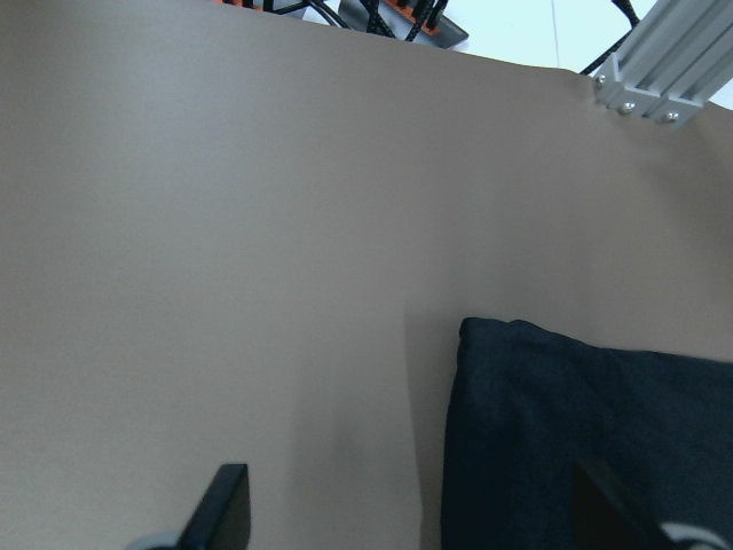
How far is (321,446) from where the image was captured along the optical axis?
23.9 cm

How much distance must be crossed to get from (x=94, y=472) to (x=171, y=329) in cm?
6.7

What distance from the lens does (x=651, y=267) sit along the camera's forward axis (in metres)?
0.319

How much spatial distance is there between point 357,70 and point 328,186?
85 millimetres

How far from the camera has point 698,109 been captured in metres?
0.348

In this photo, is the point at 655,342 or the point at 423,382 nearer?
the point at 423,382

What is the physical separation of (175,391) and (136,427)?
0.84 inches

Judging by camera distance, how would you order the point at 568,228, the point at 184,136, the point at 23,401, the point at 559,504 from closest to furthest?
the point at 23,401 < the point at 559,504 < the point at 184,136 < the point at 568,228

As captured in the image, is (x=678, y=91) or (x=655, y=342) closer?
(x=655, y=342)

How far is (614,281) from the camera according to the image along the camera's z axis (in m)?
0.310

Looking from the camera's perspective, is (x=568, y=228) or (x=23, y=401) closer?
(x=23, y=401)

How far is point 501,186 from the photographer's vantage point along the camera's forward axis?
31.9 centimetres

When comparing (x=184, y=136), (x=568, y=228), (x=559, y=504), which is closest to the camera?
(x=559, y=504)

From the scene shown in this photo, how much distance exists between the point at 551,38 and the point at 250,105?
318 mm

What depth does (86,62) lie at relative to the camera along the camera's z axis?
0.295m

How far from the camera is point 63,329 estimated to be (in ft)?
0.786

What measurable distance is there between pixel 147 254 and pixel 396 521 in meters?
0.171

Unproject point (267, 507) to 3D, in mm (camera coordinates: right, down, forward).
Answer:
(-42, 96, 223)

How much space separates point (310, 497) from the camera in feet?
0.750

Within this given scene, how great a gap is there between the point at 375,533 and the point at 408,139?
213 mm

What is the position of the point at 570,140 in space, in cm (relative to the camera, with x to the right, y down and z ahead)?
(13.1, -8.8, 34.2)

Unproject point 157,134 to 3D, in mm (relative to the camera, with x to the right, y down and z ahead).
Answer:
(-113, -77, 288)

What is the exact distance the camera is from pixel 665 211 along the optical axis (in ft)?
1.111
